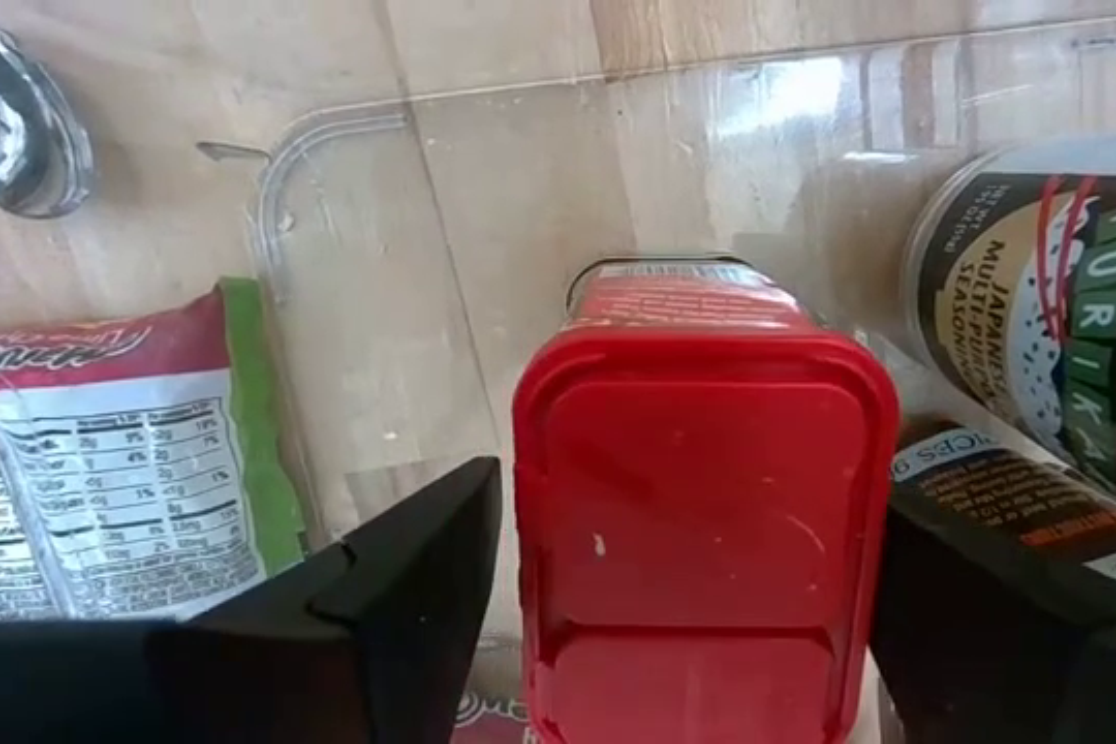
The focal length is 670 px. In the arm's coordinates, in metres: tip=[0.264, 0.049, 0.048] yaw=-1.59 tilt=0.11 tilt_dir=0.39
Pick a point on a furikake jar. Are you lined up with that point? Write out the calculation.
Furikake jar: pixel (1102, 269)
Going straight down, the gripper lands at: (671, 489)
Offset right in the image: about 0.056 m
Offset up in the image: about 0.037 m
Image right, in the arm's axes = (cos(yaw), sin(yaw)) = (cos(-1.59), sin(-1.59)) = (-0.019, -1.000)
Image up, in the arm's axes = (-sin(yaw), cos(yaw)) = (1.000, -0.019)
Move = offset right * image right + offset up * image up = 0.056 * (-0.019, -1.000) + 0.037 * (1.000, -0.019) = (0.036, -0.057) m
New position = tip + move = (0.264, 0.049) + (0.036, -0.057) = (0.300, -0.008) m
Distance to move = sqrt(0.036^2 + (-0.057)^2) = 0.067 m
Lined up (within 0.02 m)? 0.067 >= 0.02, so no
